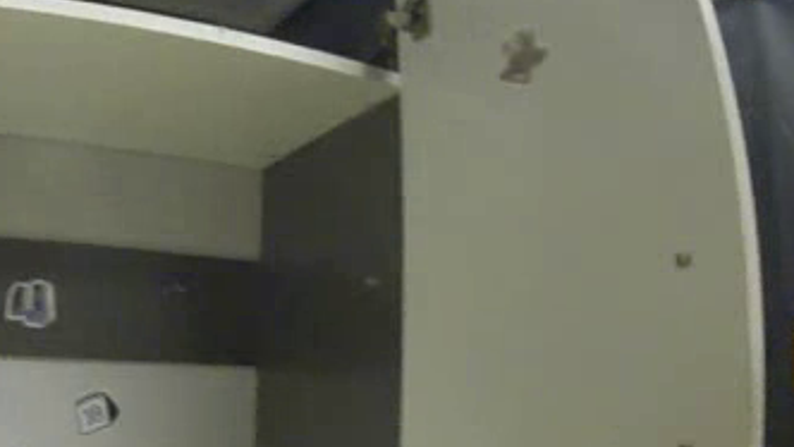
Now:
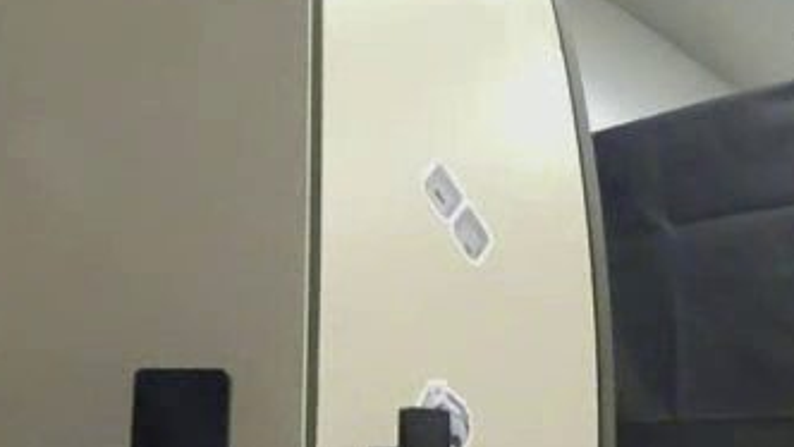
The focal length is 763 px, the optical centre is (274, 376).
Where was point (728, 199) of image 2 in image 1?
hidden
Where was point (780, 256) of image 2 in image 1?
hidden
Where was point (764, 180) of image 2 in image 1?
hidden
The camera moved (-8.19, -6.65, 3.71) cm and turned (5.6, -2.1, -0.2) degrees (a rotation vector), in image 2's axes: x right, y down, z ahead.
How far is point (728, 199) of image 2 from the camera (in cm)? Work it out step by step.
Same point in image 1: hidden, so can't triangulate
Depth by eye ≈ 108.9 cm
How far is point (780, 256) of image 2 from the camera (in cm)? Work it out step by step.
Same point in image 1: hidden, so can't triangulate
Depth by eye ≈ 101.0 cm
